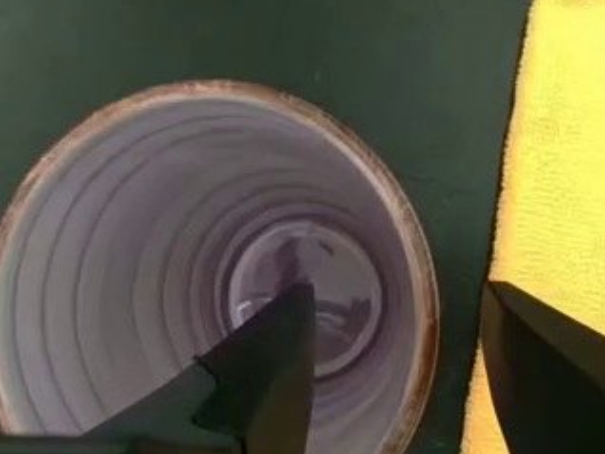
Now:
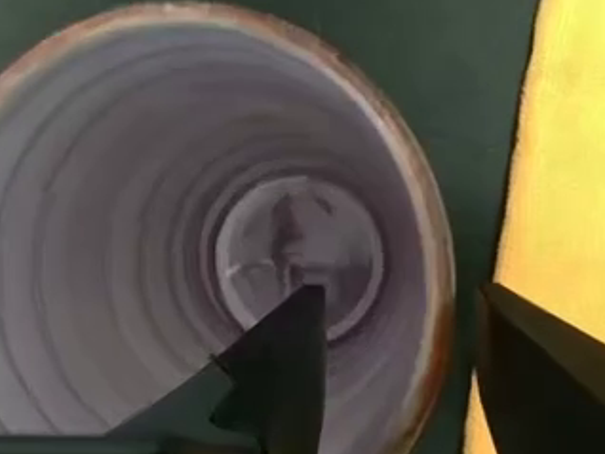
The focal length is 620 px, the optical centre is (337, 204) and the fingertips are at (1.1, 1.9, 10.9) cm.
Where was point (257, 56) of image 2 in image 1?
[268, 123]
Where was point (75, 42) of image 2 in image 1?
[121, 114]
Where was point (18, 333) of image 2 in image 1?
[60, 359]
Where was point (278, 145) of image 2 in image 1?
[285, 196]
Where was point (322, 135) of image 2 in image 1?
[323, 188]
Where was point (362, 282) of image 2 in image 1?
[362, 318]
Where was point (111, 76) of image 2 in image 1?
[146, 142]
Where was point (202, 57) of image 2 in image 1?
[222, 125]
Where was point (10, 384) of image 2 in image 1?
[55, 403]
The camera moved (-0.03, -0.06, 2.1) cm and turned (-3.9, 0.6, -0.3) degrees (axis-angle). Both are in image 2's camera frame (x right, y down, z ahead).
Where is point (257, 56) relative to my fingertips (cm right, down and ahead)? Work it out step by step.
Match in image 1: (268, 123)
Lens distortion: small
Without the rotation = (268, 123) rotated by (3.9, -0.6, 0.3) degrees = (261, 79)
Parallax in y = 79 - 56 = 23 px
Pixels from centre = 79 - 204 = -125 px
Depth = (focal length × move down - pixels from centre × move ahead) / parallax = (620 × (-0.06) - (-125) × 2.1) / 23 = (-37.2 - (-262.5)) / 23 = 225.3 / 23 = 9.8 cm
Right of the camera = (x - centre x) × depth / focal length = (257 - 337) × 9.8 / 620 = -1.3 cm
Down from the camera = (y - centre y) × depth / focal length = (56 - 204) × 9.8 / 620 = -2.3 cm
From the fingertips = (right, down, depth) - fingertips = (-1.3, -2.3, 9.8) - (1.1, 1.9, 10.9) = (-2.4, -4.2, -1.1) cm
Between the fingers? no
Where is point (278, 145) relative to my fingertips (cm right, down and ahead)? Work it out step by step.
Match in image 1: (285, 196)
Lens distortion: small
Without the rotation = (285, 196) rotated by (3.9, -0.6, 0.3) degrees = (278, 153)
Parallax in y = 153 - 145 = 8 px, too small to triangulate
Estimated depth ≈ 14.9 cm
Right of the camera = (x - centre x) × depth / focal length = (278 - 337) × 14.9 / 620 = -1.4 cm
Down from the camera = (y - centre y) × depth / focal length = (145 - 204) × 14.9 / 620 = -1.4 cm
From the fingertips = (right, down, depth) - fingertips = (-1.4, -1.4, 14.9) - (1.1, 1.9, 10.9) = (-2.5, -3.3, 4.0) cm
Between the fingers? no
